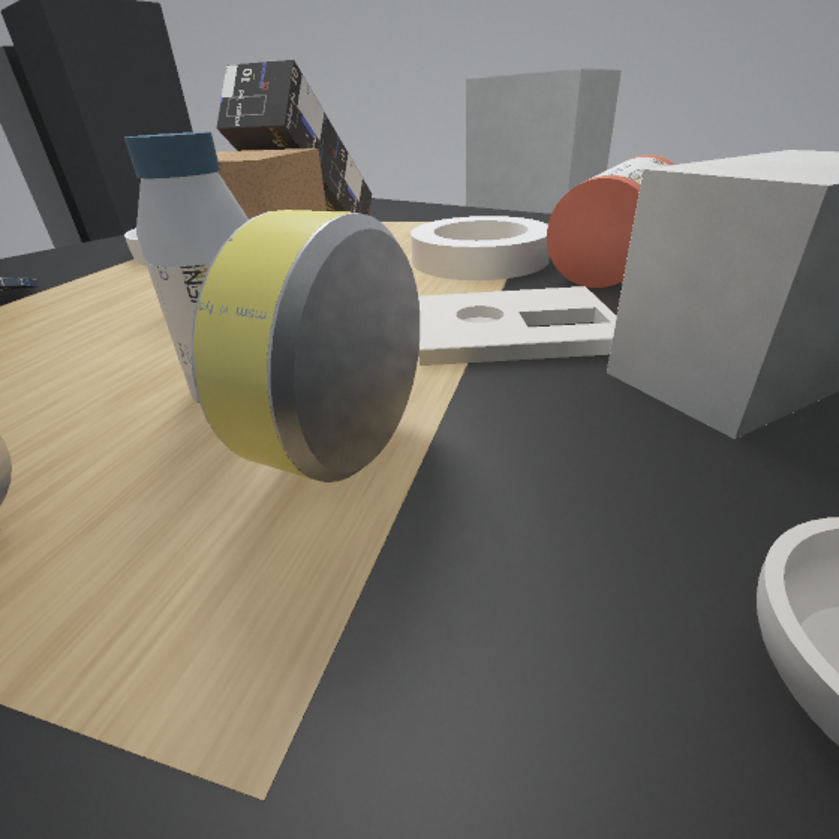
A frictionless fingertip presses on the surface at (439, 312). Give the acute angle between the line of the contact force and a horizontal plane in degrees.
90 degrees.
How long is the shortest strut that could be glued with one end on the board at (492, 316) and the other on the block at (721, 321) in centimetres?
0.7 centimeters.
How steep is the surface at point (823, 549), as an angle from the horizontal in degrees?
81 degrees.
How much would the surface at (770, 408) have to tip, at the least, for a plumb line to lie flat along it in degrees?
0 degrees.
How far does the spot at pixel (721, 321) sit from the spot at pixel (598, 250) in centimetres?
16.6 centimeters.
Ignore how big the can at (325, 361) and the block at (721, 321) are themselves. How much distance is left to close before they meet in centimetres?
9.1 centimeters.
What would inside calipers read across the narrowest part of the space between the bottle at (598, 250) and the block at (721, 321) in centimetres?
6.9 centimeters.
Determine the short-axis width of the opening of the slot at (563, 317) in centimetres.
2.4 centimeters.
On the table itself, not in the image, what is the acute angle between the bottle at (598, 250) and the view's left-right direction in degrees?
59 degrees.
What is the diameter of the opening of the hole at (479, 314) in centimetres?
2.7 centimeters.
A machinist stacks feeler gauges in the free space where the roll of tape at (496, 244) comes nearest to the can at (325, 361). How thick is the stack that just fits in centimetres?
17.6 centimeters.
